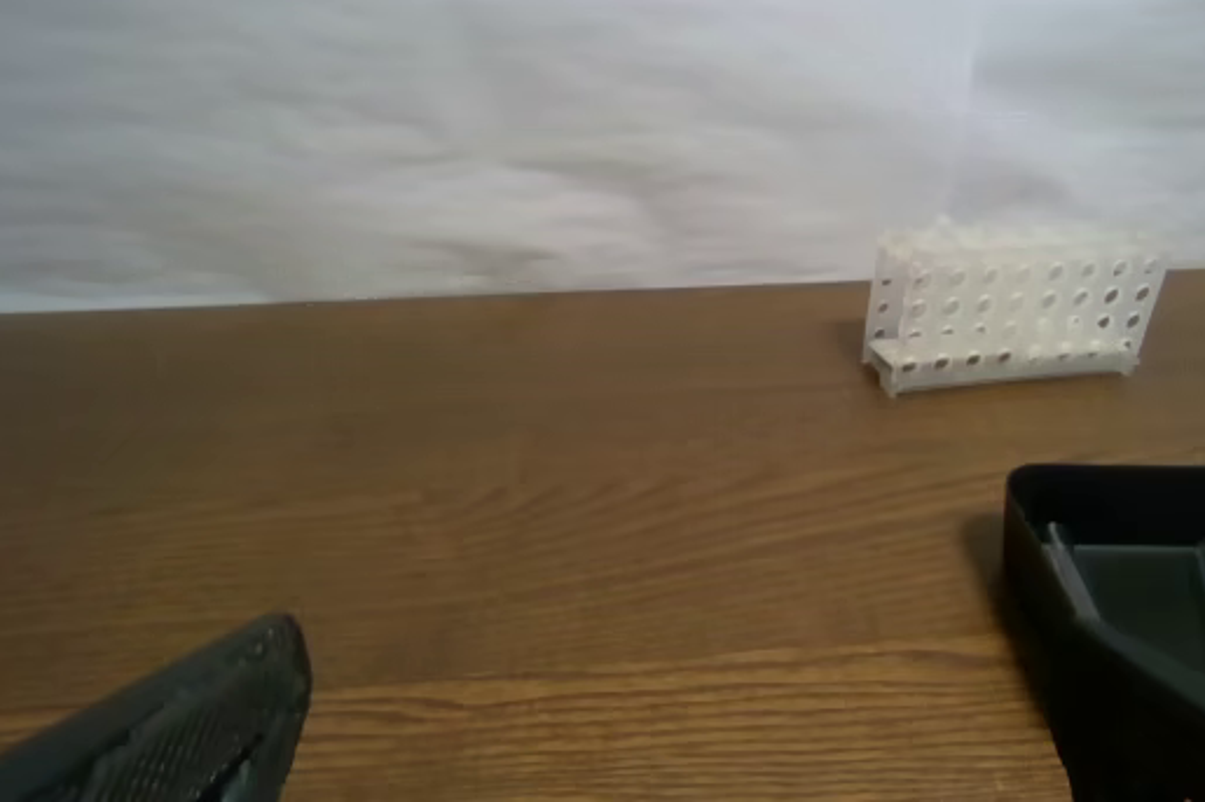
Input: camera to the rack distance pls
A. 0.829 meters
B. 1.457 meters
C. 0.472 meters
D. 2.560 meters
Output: C
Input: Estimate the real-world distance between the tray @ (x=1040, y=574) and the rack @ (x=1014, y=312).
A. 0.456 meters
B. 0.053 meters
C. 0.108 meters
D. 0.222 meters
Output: D
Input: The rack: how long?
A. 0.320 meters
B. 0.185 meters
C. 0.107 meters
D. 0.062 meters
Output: B
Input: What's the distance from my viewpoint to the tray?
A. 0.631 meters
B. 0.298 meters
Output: B
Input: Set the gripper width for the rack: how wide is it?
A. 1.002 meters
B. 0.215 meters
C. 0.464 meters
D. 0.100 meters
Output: D
